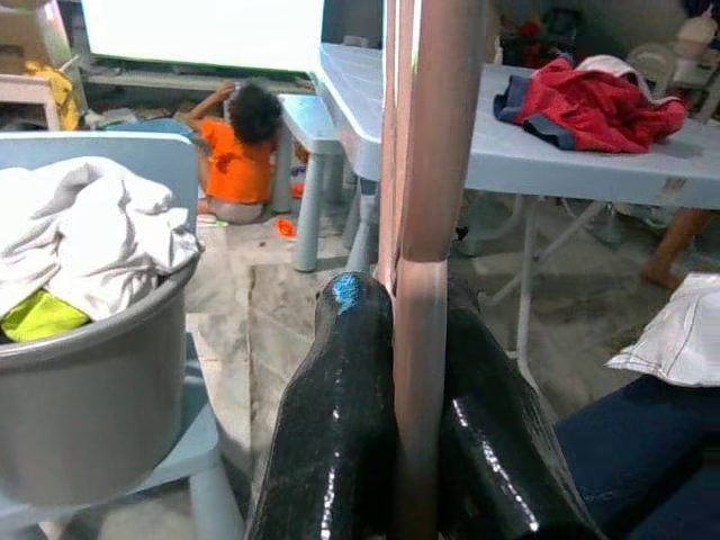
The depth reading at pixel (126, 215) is 49.4 cm.
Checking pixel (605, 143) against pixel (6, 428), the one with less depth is pixel (6, 428).
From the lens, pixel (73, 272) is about 46.3 cm away.
